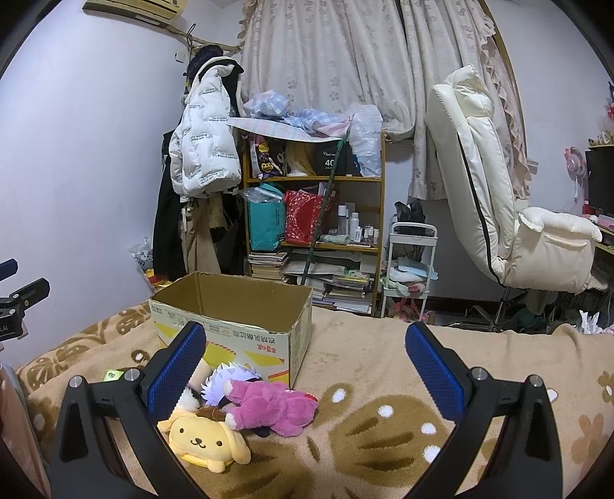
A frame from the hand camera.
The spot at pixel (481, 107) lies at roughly 47 centimeters from the camera.
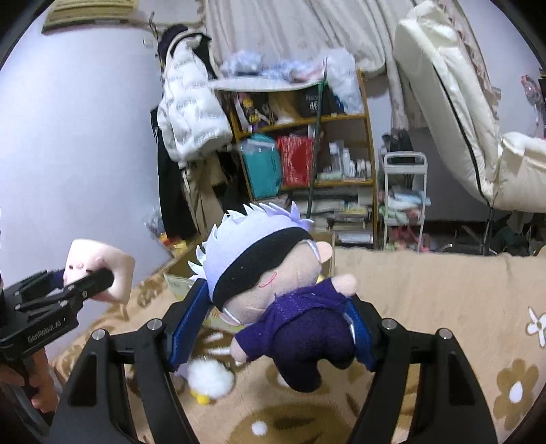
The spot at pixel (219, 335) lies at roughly 31 centimeters from the camera.
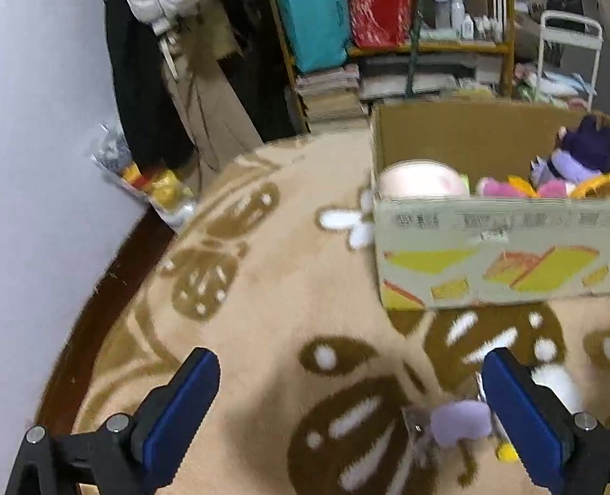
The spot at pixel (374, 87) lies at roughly 95 centimeters from the camera.
